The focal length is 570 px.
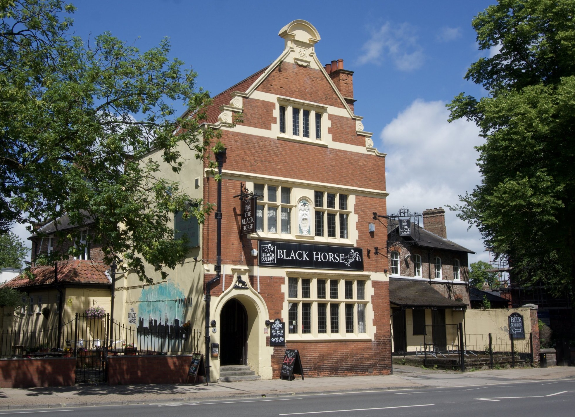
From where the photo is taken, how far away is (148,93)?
16.4m

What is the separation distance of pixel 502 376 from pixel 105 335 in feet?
50.3

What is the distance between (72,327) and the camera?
2398 cm

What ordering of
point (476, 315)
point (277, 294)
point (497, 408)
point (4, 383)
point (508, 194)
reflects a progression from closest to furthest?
point (497, 408)
point (4, 383)
point (277, 294)
point (508, 194)
point (476, 315)

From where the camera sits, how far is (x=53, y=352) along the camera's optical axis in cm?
1895

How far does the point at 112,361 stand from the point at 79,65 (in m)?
8.90

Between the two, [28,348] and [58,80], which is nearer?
[58,80]

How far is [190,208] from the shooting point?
61.7 ft

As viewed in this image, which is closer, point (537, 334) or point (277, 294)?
point (277, 294)

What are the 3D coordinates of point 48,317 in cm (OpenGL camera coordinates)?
(-1061, -485, -2542)

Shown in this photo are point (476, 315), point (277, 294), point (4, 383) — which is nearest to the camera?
point (4, 383)

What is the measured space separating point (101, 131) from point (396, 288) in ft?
67.3

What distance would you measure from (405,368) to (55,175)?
1773cm

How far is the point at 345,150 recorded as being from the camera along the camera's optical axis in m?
23.6

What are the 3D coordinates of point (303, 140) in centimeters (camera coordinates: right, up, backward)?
(63, 266, -2241)

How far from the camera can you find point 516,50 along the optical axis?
2884 centimetres

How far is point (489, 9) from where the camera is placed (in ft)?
95.3

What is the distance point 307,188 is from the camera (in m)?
22.2

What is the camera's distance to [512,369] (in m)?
25.6

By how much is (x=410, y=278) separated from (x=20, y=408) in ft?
79.9

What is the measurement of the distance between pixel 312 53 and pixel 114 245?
39.9 ft

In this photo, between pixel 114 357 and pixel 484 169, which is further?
pixel 484 169

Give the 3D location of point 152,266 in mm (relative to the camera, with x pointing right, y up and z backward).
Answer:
(-5504, -2347, -23344)
